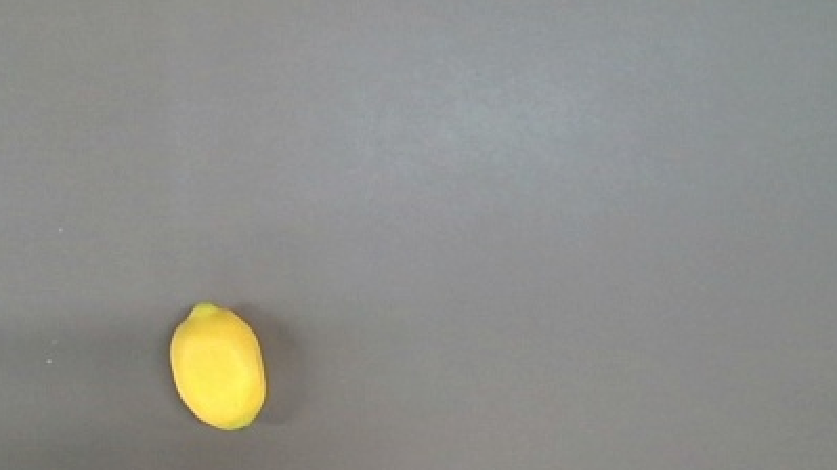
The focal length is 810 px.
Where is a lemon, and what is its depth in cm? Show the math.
Location: (215, 347)
Edges: (207, 304), (227, 428)
Size in pixels = √((227 - 207)² + (428 - 304)²) = 126 px
Real size ≈ 8.7 cm
Distance from the camera = focal length · real size / size in pixels = 810 · 8.7 / 126 = 55.9 cm
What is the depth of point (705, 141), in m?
0.580
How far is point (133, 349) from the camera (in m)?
0.603
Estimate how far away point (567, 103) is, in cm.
57.6
